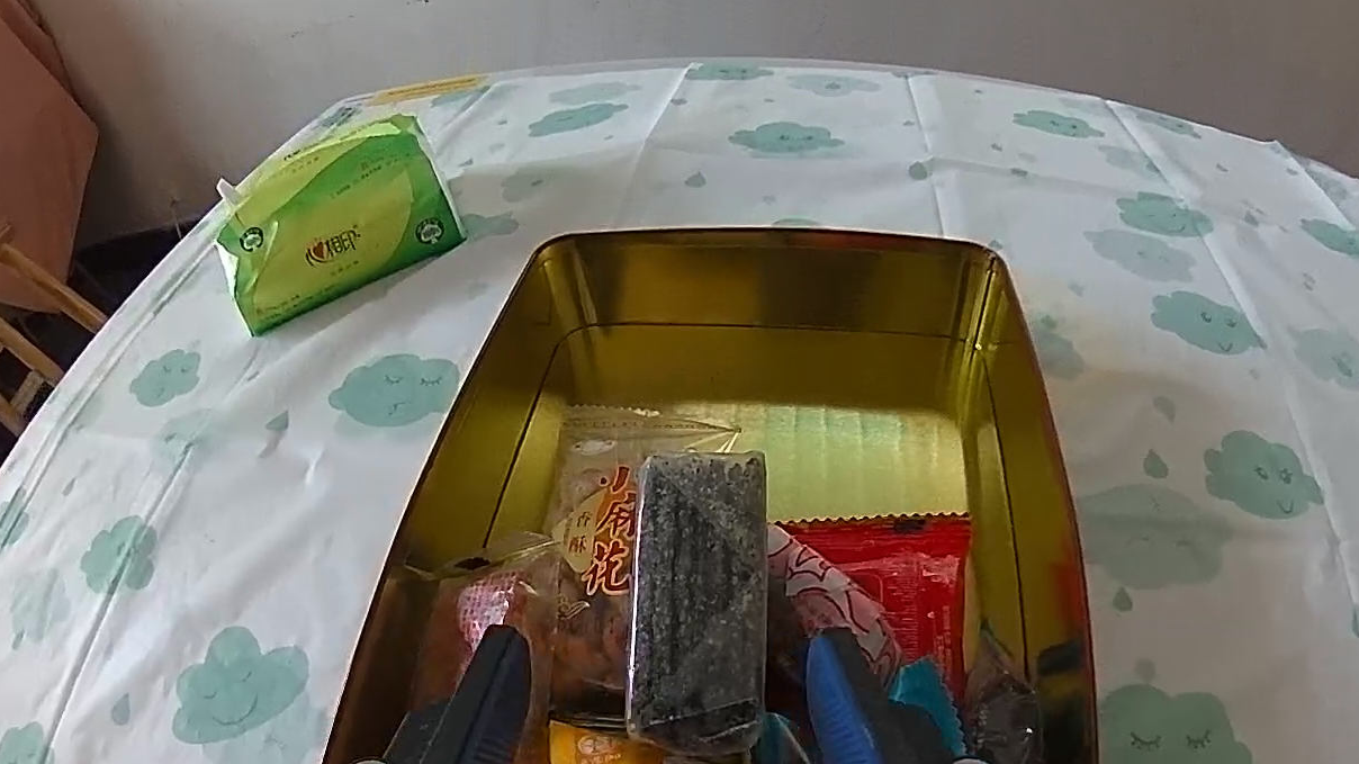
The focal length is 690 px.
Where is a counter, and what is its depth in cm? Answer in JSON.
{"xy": [1234, 331], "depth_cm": 25.0}
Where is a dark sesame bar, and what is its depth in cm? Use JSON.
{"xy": [695, 590], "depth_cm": 13.5}
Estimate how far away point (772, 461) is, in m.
0.24
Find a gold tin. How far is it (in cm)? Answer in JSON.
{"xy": [763, 288], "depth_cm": 25.8}
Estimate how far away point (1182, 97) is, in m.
0.82
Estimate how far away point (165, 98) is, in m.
1.30
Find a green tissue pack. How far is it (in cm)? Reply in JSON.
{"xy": [339, 224], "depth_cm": 31.7}
